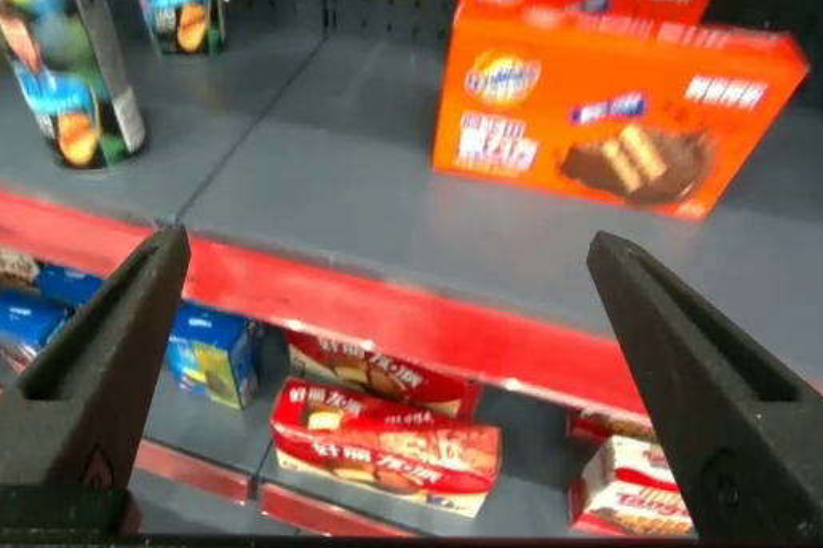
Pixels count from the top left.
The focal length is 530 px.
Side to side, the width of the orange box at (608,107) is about 10.9 cm.
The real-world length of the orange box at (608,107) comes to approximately 17.5 cm.
